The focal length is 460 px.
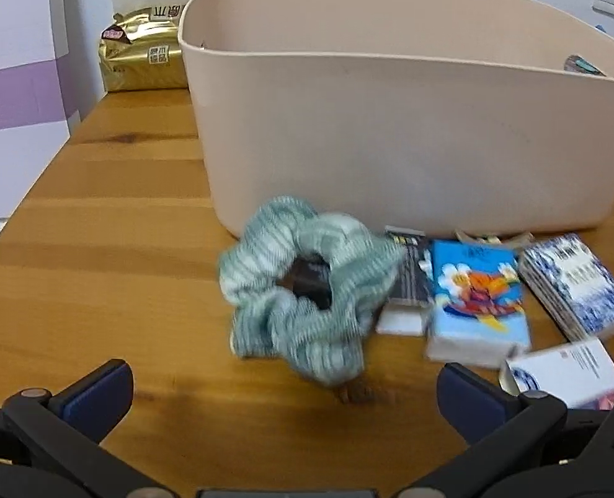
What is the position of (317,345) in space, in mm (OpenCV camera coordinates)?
(4, 36, 174)

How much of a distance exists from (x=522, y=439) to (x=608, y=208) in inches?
10.46

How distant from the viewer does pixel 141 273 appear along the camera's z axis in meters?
0.255

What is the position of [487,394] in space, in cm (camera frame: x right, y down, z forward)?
(4.8, 3.8, 11.1)

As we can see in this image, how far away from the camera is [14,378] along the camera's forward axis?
19.7cm

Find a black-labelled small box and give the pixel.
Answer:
[410,272]

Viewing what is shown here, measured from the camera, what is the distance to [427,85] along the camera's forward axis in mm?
187

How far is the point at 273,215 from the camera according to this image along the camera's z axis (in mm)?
211

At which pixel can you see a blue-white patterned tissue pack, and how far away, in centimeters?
(578, 284), 22.0 centimeters

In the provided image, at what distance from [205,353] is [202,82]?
0.419 ft

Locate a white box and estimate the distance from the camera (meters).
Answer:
[572, 371], 0.189 meters

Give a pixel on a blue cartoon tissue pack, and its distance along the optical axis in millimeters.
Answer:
[479, 303], 212 millimeters

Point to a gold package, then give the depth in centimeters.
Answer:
(144, 49), 41.5 centimeters

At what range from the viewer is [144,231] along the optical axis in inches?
11.08

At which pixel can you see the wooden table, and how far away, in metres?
[113,253], 0.266 metres

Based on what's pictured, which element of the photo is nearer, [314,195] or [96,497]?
[96,497]

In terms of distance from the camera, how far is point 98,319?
0.752 feet

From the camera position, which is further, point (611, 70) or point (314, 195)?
point (611, 70)

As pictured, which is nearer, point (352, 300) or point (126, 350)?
point (352, 300)

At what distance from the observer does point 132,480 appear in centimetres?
6.4

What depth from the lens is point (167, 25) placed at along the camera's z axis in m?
0.420

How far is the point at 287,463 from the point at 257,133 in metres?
0.144

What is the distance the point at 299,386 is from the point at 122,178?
0.216 metres
